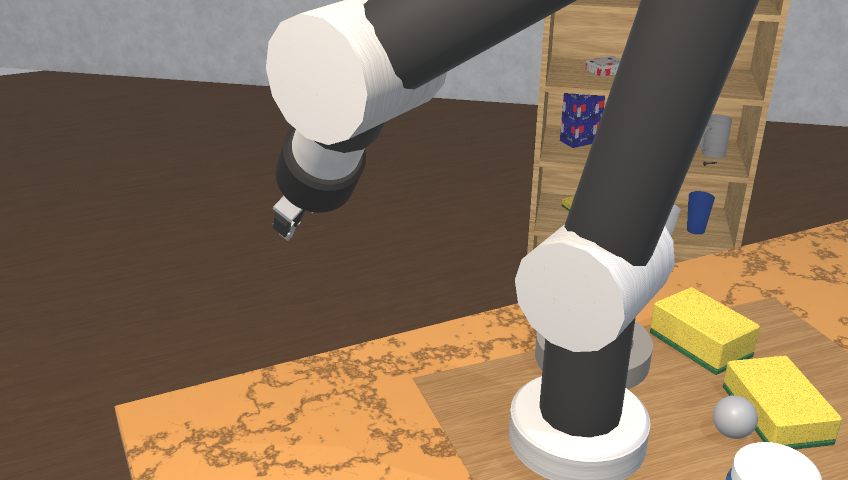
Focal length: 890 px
Say how far the surface at (x=46, y=234) is from the sponge at (x=783, y=402). Answer in feet.
9.0 feet.
Find which of the surface at (x=482, y=293) and the sponge at (x=783, y=402) lies farther from the camera.
The surface at (x=482, y=293).
Is the ball at (x=735, y=417) at a shallower depth than the surface at (x=223, y=360)? True or false?
True.
Give the depth of the surface at (x=463, y=132) relative to the camera. Answer in feet.
12.7 feet.
From the camera, how far is the surface at (x=96, y=157)? Answer in feet.
11.8 feet.
